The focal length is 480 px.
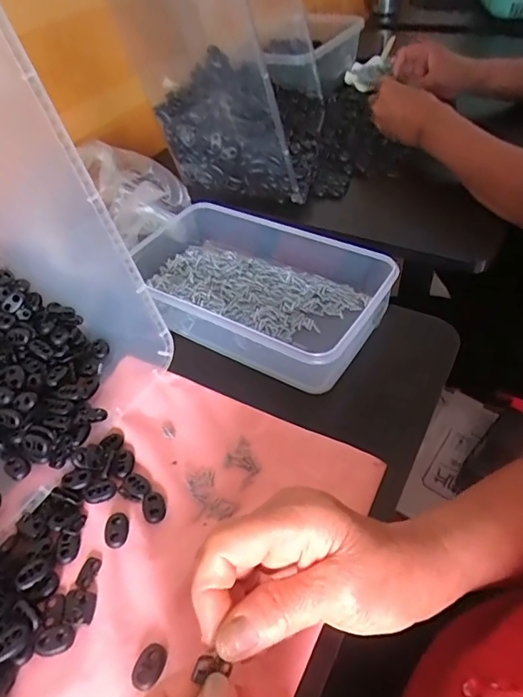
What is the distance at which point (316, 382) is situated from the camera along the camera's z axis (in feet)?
1.27

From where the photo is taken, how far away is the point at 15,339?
1.282 feet

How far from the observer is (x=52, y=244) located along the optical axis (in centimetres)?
40.5

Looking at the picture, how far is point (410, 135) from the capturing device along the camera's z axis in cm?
60.7

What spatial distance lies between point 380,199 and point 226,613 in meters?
0.52

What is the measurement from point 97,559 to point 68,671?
6.0cm

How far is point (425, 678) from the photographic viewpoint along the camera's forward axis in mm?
312

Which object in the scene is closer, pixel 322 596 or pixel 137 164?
pixel 322 596

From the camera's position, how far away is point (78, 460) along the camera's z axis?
13.33 inches

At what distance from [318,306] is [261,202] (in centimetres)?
18.8

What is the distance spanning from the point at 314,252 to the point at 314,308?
5.7 cm

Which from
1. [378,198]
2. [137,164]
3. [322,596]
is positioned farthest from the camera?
[378,198]

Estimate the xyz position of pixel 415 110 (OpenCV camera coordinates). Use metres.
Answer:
(0.184, -0.284, 0.577)

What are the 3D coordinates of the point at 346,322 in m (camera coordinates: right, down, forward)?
(0.076, -0.023, 0.432)

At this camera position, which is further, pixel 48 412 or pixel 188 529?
pixel 48 412

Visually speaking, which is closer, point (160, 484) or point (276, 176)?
point (160, 484)

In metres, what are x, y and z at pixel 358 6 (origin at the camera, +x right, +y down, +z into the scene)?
(0.219, -0.777, 1.094)

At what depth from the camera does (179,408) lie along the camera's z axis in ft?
1.25

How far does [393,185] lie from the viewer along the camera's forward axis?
60.0cm

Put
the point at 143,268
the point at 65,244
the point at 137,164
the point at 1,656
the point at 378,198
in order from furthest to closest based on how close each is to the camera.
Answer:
the point at 378,198 → the point at 137,164 → the point at 143,268 → the point at 65,244 → the point at 1,656

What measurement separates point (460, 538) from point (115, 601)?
0.20m

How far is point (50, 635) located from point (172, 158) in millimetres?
475

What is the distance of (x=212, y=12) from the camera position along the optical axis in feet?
2.24
